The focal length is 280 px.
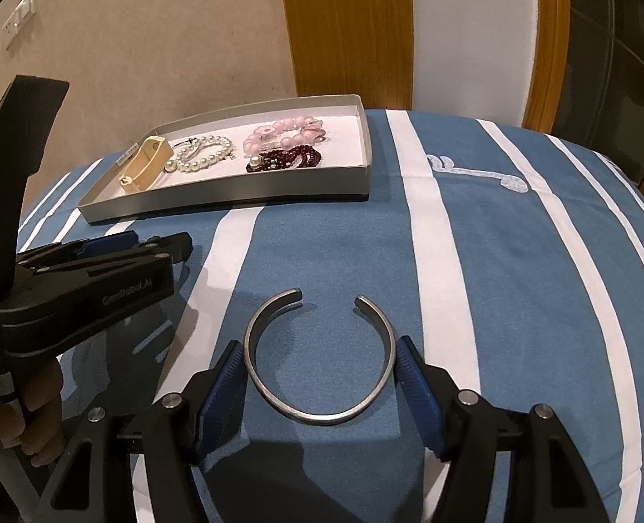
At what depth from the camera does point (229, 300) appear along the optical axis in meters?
0.151

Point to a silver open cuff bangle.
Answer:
[319,357]

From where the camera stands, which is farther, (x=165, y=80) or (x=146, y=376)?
(x=165, y=80)

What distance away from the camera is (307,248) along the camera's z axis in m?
0.172

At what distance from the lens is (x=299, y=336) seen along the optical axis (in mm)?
134

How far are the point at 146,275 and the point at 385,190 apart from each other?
171 millimetres

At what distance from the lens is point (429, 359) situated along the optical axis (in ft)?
0.391

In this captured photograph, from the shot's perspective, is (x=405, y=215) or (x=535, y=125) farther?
(x=535, y=125)

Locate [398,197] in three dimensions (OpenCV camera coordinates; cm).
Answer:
(5.6, -4.8, 19.9)

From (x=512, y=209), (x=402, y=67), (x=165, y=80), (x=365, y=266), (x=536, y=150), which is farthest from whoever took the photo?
(x=165, y=80)

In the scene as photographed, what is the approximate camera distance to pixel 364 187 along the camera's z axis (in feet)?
0.620

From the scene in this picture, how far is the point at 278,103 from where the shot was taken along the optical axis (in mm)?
313

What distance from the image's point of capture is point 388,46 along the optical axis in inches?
11.07

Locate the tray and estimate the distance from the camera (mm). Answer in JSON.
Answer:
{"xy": [229, 190], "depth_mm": 197}

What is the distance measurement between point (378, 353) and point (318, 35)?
37.3 centimetres

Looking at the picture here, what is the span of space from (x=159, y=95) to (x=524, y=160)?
53.9 cm

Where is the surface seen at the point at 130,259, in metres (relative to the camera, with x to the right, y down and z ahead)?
(-0.082, -0.002, 0.100)

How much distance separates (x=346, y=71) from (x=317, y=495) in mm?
422

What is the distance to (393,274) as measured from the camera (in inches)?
6.03
